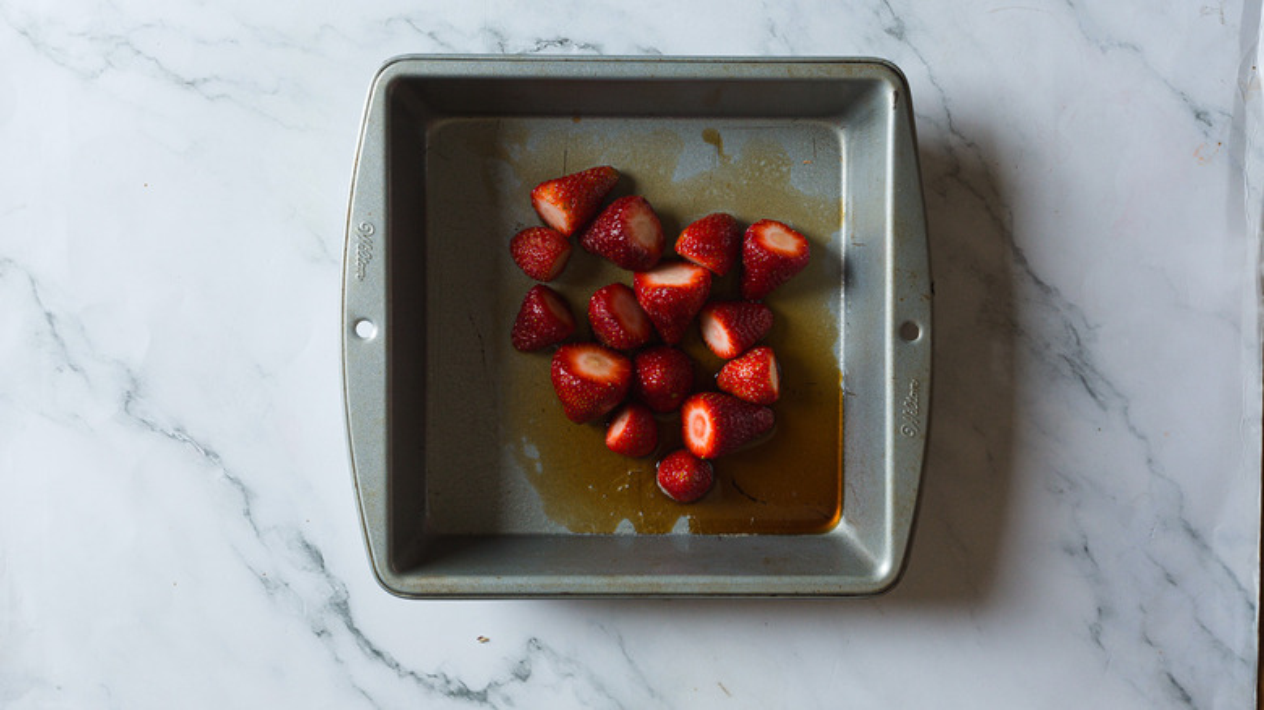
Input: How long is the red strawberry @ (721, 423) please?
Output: ~3.9 cm
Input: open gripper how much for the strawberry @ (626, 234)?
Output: ~3.2 cm
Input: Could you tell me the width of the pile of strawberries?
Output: ~12.5 cm
